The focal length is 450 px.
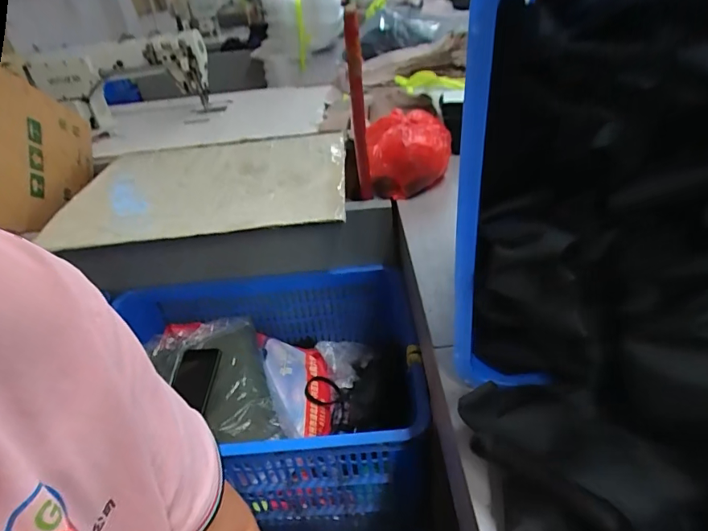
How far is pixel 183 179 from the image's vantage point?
3.331 feet

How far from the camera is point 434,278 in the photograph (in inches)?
26.99

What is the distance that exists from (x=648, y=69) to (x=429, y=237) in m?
0.437

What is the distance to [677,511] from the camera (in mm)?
307

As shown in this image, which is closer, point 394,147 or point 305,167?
point 394,147

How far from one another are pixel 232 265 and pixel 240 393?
26.9cm

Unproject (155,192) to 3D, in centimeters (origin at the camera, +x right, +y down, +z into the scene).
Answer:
(-43.6, -16.0, 100.8)

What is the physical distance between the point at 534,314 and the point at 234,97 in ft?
4.181

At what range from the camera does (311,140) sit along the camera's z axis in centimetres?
110.7

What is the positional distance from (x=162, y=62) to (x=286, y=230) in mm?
785

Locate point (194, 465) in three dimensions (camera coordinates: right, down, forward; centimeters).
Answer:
(-10.2, 12.8, 29.0)

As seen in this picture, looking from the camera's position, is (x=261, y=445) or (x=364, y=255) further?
(x=364, y=255)

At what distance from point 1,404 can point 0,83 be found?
97.0 cm

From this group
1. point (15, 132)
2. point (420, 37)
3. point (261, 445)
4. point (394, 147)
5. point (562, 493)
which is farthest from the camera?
point (420, 37)

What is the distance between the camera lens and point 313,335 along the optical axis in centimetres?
101.0

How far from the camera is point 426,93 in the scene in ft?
3.647

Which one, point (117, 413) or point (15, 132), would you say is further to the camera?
point (15, 132)

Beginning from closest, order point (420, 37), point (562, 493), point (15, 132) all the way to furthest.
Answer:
point (562, 493) → point (15, 132) → point (420, 37)

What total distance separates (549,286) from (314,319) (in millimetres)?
672

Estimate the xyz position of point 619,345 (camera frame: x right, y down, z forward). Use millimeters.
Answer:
(238, 72, 403)

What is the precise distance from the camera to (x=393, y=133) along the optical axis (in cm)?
84.4

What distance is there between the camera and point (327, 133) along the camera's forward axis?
109.8 centimetres

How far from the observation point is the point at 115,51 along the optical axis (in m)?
1.300
